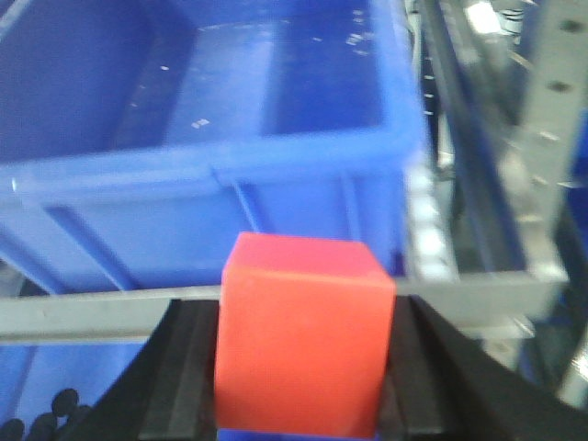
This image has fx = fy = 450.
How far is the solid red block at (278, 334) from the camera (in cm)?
8.6
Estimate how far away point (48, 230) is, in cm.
34.4
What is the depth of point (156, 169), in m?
0.265
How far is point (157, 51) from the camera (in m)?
0.672
